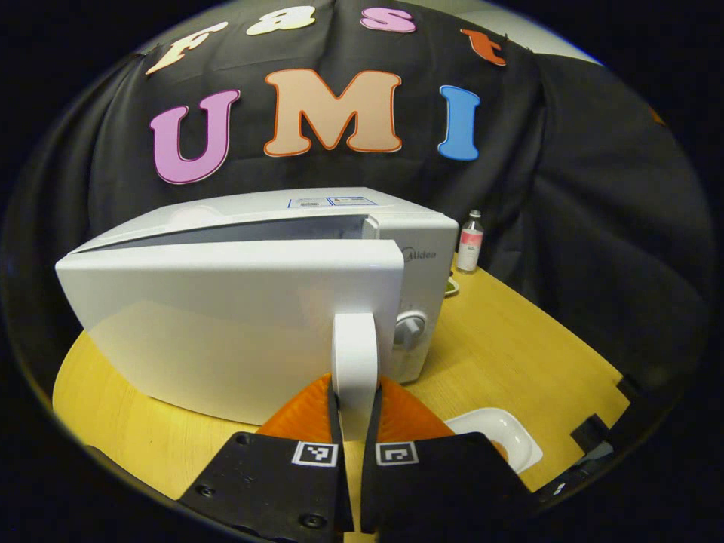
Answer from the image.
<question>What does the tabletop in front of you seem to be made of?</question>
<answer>Light-coloured wood</answer>
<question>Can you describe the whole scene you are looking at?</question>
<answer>A white appliance with its door partly open sits on a yellowish table, and my gripper is at the door's handle. A small bottle and a white dish are also on the table. Behind them hangs a dark cloth with colourful letters on it.</answer>
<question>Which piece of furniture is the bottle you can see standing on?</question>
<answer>Table</answer>
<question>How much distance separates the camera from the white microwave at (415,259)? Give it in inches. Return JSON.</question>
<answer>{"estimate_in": 7.4}</answer>
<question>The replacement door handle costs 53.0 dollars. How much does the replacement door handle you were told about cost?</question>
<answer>53.0 dollars</answer>
